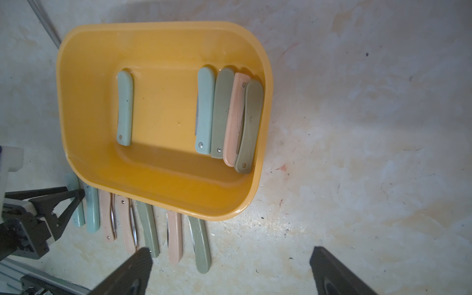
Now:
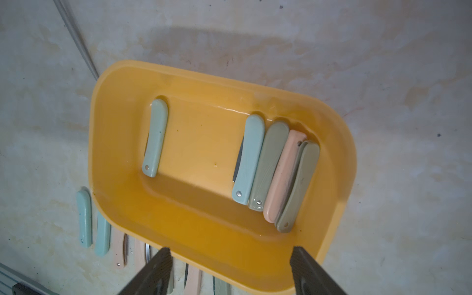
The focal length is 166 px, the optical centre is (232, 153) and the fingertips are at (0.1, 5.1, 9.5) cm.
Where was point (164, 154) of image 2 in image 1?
[134, 124]
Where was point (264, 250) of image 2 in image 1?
[227, 192]
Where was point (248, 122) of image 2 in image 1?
[199, 74]
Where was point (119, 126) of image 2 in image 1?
[87, 96]
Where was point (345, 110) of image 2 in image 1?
[283, 49]
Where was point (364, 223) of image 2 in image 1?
[316, 154]
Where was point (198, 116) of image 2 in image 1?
[159, 80]
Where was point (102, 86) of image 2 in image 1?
[64, 53]
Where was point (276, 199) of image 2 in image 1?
[231, 141]
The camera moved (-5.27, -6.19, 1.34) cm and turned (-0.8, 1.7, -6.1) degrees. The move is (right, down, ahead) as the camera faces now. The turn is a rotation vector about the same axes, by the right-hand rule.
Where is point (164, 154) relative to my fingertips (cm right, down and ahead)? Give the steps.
Same point in image 1: (134, 124)
Lens distortion: small
Without the rotation = (134, 124) rotated by (0.8, -1.7, 6.1) degrees = (131, 110)
Disparity in y = 110 - 154 = -44 px
Pixels from centre = 110 - 153 = -43 px
Depth = (focal length * move down - pixels from centre * move ahead) / disparity = (166 * (-6.19) - (-43) * 1.34) / (-44) = (-1027.54 - (-57.62)) / (-44) = -969.92 / (-44) = 22.0 cm
Right of the camera ~ -9.2 cm
Down from the camera ~ 0.2 cm
Offset = (right, down, depth) - fingertips = (-9.2, 0.2, 22.0) - (0.1, 5.1, 9.5) = (-9.3, -4.9, 12.5) cm
Would the fingertips close on that exact spot? no
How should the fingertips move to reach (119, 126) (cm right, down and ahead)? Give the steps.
Same point in image 1: (87, 96)
Lens distortion: small
Without the rotation = (87, 96) rotated by (0.8, -1.7, 6.1) degrees = (85, 76)
Disparity in y = 76 - 126 = -50 px
Pixels from centre = 76 - 153 = -77 px
Depth = (focal length * move down - pixels from centre * move ahead) / disparity = (166 * (-6.19) - (-77) * 1.34) / (-50) = (-1027.54 - (-103.18)) / (-50) = -924.36 / (-50) = 18.5 cm
Right of the camera ~ -12.7 cm
Down from the camera ~ -2.8 cm
Offset = (right, down, depth) - fingertips = (-12.7, -2.8, 18.5) - (0.1, 5.1, 9.5) = (-12.8, -7.9, 9.0) cm
Would the fingertips close on that exact spot? no
